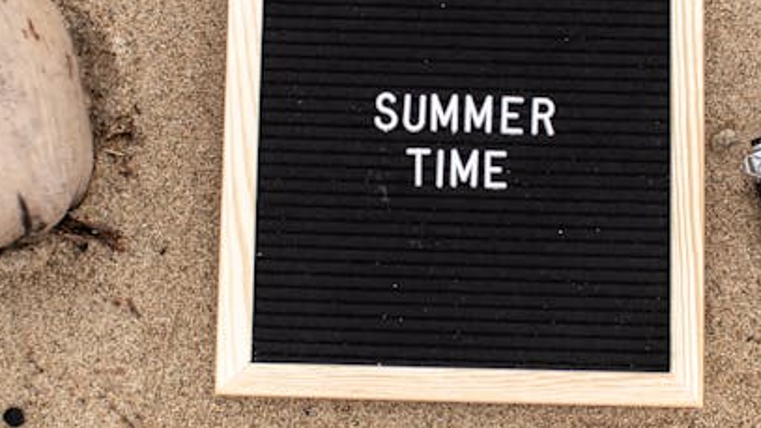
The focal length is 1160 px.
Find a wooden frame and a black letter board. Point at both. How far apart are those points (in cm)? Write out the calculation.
Wooden frame: at (459, 378), depth ≈ 62.7 cm
Black letter board: at (464, 165), depth ≈ 63.1 cm
Difference in the image plane ≈ 11.5 cm
Depth difference = 63.1 - 62.7 = 0.4 cm
Straight-line distance = √(difference in the image plane² + depth difference²) = √(11.5² + 0.4²) = 11.5 cm
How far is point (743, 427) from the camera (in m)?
0.647
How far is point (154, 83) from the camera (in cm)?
66.2
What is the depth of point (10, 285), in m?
0.655
